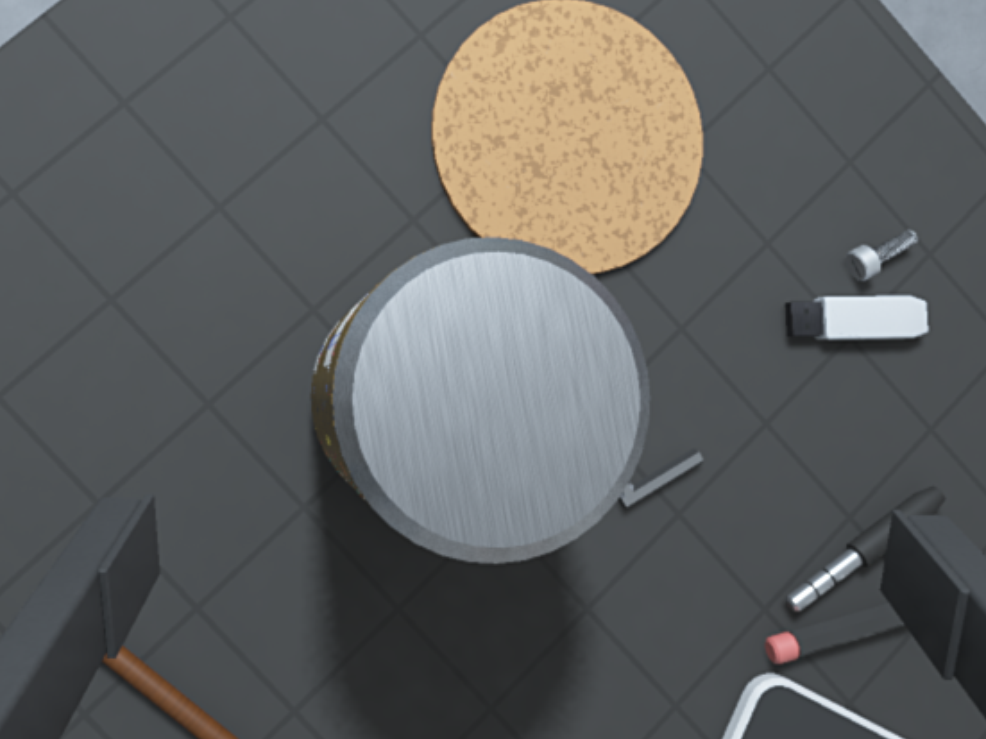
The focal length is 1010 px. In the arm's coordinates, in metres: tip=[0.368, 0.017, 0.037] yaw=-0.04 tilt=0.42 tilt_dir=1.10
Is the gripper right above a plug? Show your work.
Plug: at (863, 548)
Going straight down, the gripper lands at: (430, 490)
Offset right in the picture ≈ 0.167 m
Offset up in the picture ≈ -0.027 m
Picture right, in the arm's axes = (cos(yaw), sin(yaw)) = (cos(-0.04), sin(-0.04)) = (0.999, -0.040)
Picture up, in the arm's axes = (-sin(yaw), cos(yaw)) = (0.040, 0.999)
Move = offset right × picture right + offset up × picture up = 0.167 × (0.999, -0.040) + (-0.027) × (0.040, 0.999) = (0.166, -0.034) m
New position = tip + move = (0.368, 0.017) + (0.166, -0.034) = (0.534, -0.017) m
Length of the move = √(0.166² + (-0.034)²) = 0.169 m
Lined up (within 0.02 m)? 0.169 ≥ 0.02, so no
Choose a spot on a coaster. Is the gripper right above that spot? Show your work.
Coaster: at (568, 133)
Going straight down, the gripper lands at: (430, 490)
Offset right in the picture ≈ 0.063 m
Offset up in the picture ≈ 0.112 m
Picture right, in the arm's axes = (cos(yaw), sin(yaw)) = (cos(-0.04), sin(-0.04)) = (0.999, -0.040)
Picture up, in the arm's axes = (-sin(yaw), cos(yaw)) = (0.040, 0.999)
Move = offset right × picture right + offset up × picture up = 0.063 × (0.999, -0.040) + 0.112 × (0.040, 0.999) = (0.067, 0.109) m
New position = tip + move = (0.368, 0.017) + (0.067, 0.109) = (0.435, 0.126) m
Length of the move = √(0.067² + 0.109²) = 0.128 m
Lined up (within 0.02 m)? 0.128 ≥ 0.02, so no
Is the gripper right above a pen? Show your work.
Pen: at (199, 723)
Going straight down, the gripper lands at: (430, 490)
Offset right in the picture ≈ -0.053 m
Offset up in the picture ≈ -0.080 m
Picture right, in the arm's axes = (cos(yaw), sin(yaw)) = (cos(-0.04), sin(-0.04)) = (0.999, -0.040)
Picture up, in the arm's axes = (-sin(yaw), cos(yaw)) = (0.040, 0.999)
Move = offset right × picture right + offset up × picture up = -0.053 × (0.999, -0.040) + (-0.080) × (0.040, 0.999) = (-0.056, -0.078) m
New position = tip + move = (0.368, 0.017) + (-0.056, -0.078) = (0.312, -0.061) m
Length of the move = √((-0.056)² + (-0.078)²) = 0.096 m
Lined up (within 0.02 m)? 0.096 ≥ 0.02, so no
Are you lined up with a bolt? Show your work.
Bolt: at (872, 258)
Going straight down, the gripper lands at: (430, 490)
Offset right in the picture ≈ 0.171 m
Offset up in the picture ≈ 0.072 m
Picture right, in the arm's axes = (cos(yaw), sin(yaw)) = (cos(-0.04), sin(-0.04)) = (0.999, -0.040)
Picture up, in the arm's axes = (-sin(yaw), cos(yaw)) = (0.040, 0.999)
Move = offset right × picture right + offset up × picture up = 0.171 × (0.999, -0.040) + 0.072 × (0.040, 0.999) = (0.174, 0.065) m
New position = tip + move = (0.368, 0.017) + (0.174, 0.065) = (0.542, 0.082) m
Length of the move = √(0.174² + 0.065²) = 0.186 m
Lined up (within 0.02 m)? 0.186 ≥ 0.02, so no
